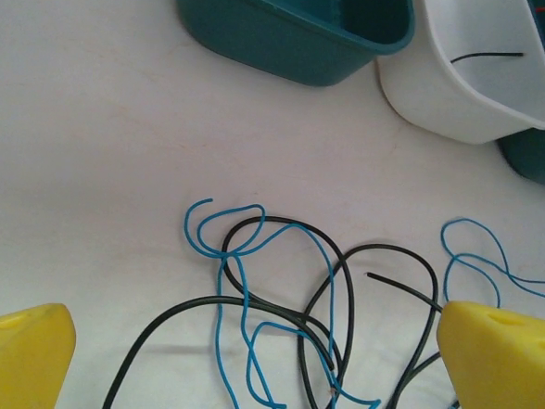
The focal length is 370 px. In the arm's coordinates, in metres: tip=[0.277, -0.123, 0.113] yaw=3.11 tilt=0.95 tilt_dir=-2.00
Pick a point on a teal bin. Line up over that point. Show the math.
Teal bin: pixel (523, 148)
Going straight down, the gripper lands at: (161, 330)
Gap right in the image: about 0.325 m
Gap up in the image: about 0.160 m
Image right, in the arm's axes = (cos(yaw), sin(yaw)) = (cos(3.11), sin(3.11)) = (-1.000, 0.032)
Image up, in the arm's axes = (-sin(yaw), cos(yaw)) = (-0.032, -1.000)
Move = gap right * image right + gap up * image up = 0.325 * (-1.000, 0.032) + 0.160 * (-0.032, -1.000) = (-0.330, -0.150) m
Target = tip + move = (0.277, -0.123) + (-0.330, -0.150) = (-0.053, -0.273) m
Length of the move = sqrt((-0.330)^2 + (-0.150)^2) = 0.362 m
Lined up before moving (within 0.02 m)? 0.362 >= 0.02, so no
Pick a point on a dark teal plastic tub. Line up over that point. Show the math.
Dark teal plastic tub: pixel (307, 23)
Going straight down, the gripper lands at: (161, 330)
Gap right in the image: about 0.051 m
Gap up in the image: about 0.157 m
Image right, in the arm's axes = (cos(yaw), sin(yaw)) = (cos(3.11), sin(3.11)) = (-1.000, 0.032)
Image up, in the arm's axes = (-sin(yaw), cos(yaw)) = (-0.032, -1.000)
Move = gap right * image right + gap up * image up = 0.051 * (-1.000, 0.032) + 0.157 * (-0.032, -1.000) = (-0.056, -0.155) m
Target = tip + move = (0.277, -0.123) + (-0.056, -0.155) = (0.221, -0.278) m
Length of the move = sqrt((-0.056)^2 + (-0.155)^2) = 0.165 m
Lined up before moving (within 0.02 m)? 0.165 >= 0.02, so no
